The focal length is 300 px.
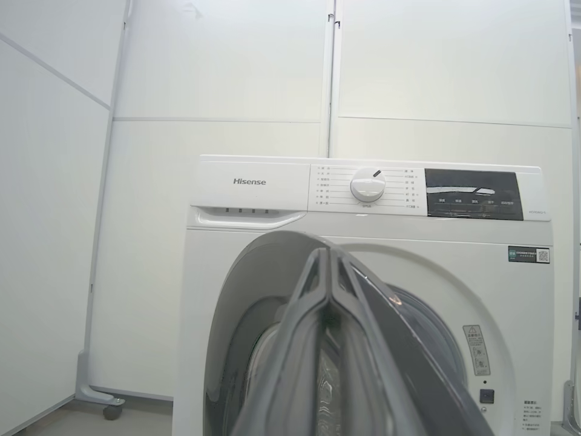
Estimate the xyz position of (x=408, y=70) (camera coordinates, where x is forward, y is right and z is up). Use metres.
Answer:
(0.991, 0.415, 0.520)

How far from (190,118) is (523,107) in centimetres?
117.5

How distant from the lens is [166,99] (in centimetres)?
112.5

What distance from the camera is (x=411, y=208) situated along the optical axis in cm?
43.0

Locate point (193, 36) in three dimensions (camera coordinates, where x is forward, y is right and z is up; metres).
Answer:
(1.126, -0.362, 0.680)

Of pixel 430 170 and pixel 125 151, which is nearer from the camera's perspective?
pixel 430 170

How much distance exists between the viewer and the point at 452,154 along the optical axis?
959 millimetres

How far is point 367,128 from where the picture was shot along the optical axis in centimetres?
100.6

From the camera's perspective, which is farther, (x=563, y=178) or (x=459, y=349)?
(x=563, y=178)

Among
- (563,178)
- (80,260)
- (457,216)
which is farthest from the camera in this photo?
(80,260)

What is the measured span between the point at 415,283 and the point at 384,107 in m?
0.759

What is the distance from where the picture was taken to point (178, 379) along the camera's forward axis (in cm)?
46.4

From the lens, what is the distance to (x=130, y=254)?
1.112 meters

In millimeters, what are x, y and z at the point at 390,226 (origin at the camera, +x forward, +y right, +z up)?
(431, 150, -13)

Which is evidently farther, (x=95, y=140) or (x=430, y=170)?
(x=95, y=140)

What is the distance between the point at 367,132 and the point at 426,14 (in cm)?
49.2

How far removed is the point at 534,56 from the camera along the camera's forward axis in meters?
0.917

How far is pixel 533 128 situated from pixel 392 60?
1.777 feet

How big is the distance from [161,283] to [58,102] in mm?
653

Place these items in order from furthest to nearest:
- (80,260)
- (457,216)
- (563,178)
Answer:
(80,260) → (563,178) → (457,216)

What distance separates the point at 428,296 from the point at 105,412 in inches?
47.79

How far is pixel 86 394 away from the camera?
3.569 ft

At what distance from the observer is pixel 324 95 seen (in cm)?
103.4
